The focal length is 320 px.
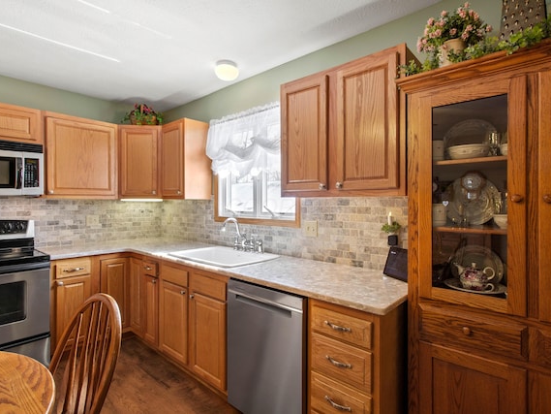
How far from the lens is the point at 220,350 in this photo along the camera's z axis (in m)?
2.08

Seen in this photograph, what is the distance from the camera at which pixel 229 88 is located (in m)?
3.04

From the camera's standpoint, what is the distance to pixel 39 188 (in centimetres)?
271

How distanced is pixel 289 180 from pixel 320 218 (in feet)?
1.35

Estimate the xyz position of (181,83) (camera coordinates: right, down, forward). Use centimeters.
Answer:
(-87, -115, 299)

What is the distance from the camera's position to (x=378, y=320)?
4.40 feet

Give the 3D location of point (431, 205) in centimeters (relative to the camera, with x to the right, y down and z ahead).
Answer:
(71, -1, 141)

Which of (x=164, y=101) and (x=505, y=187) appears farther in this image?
(x=164, y=101)

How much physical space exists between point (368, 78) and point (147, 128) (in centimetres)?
238

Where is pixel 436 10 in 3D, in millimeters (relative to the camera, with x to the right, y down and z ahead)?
(919, -1122, 1766)

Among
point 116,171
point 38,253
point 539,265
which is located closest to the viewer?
point 539,265

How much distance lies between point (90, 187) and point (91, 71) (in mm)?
1040

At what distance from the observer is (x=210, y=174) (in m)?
3.18

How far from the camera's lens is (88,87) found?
10.2ft

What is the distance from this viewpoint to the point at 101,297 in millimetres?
1253

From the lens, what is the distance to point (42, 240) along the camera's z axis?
3.05 m

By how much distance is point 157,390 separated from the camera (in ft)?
7.48

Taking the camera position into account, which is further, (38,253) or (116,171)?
(116,171)

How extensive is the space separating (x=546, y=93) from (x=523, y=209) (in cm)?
43

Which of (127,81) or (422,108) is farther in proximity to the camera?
(127,81)

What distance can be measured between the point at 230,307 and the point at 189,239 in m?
1.69

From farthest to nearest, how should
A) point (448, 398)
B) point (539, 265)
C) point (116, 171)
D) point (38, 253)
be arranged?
point (116, 171)
point (38, 253)
point (448, 398)
point (539, 265)

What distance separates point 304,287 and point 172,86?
242 cm
